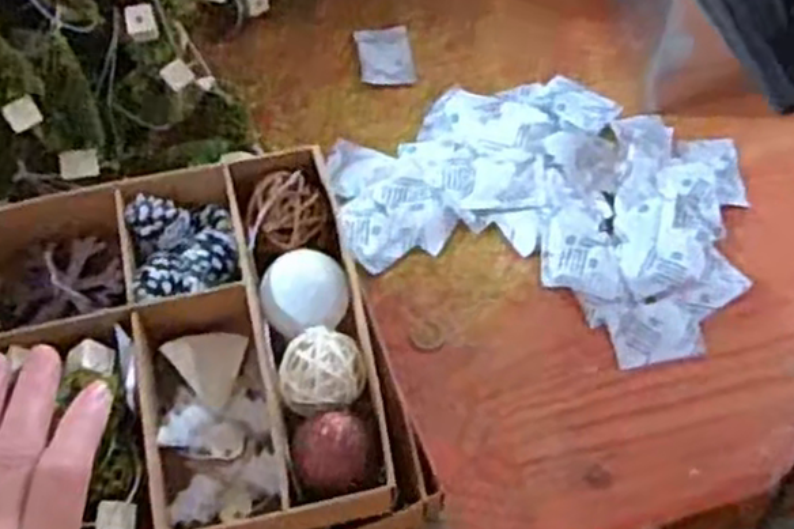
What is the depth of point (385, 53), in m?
0.624
